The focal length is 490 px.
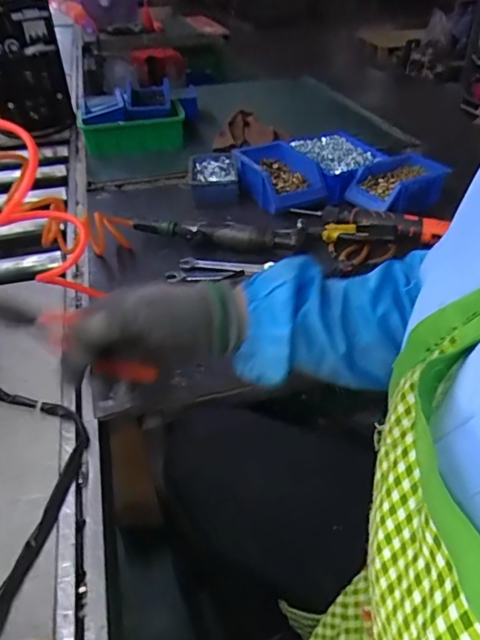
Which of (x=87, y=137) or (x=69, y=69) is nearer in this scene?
(x=87, y=137)

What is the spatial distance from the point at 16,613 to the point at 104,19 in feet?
8.530

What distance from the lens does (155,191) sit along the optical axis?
1.001 m

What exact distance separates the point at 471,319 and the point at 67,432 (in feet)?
1.414

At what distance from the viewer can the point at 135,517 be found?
45.91 inches

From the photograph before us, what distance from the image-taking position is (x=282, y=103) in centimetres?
126.2

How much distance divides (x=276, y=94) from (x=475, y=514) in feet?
4.174

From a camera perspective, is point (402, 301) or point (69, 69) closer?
point (402, 301)

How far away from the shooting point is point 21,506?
465 mm

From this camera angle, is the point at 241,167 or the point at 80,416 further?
the point at 241,167

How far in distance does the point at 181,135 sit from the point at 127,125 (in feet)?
0.407

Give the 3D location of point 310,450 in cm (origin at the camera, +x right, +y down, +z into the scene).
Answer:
(7.8, 14.5, 53.8)

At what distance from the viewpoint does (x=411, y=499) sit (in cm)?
23.1

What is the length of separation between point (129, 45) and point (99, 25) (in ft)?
0.583

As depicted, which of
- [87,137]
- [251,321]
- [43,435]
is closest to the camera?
[251,321]

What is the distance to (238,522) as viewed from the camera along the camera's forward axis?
20.98 inches

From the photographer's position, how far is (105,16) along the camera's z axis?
7.544ft

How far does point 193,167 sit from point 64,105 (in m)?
0.655

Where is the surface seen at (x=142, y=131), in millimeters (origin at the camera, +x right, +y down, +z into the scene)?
(-228, -439, 1130)

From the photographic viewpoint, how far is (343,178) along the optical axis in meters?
0.888

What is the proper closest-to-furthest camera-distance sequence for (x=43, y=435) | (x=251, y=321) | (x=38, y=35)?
(x=251, y=321)
(x=43, y=435)
(x=38, y=35)

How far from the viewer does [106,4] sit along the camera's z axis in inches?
93.74

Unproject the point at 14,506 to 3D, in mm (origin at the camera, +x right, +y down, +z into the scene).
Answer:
(-216, 178, 465)
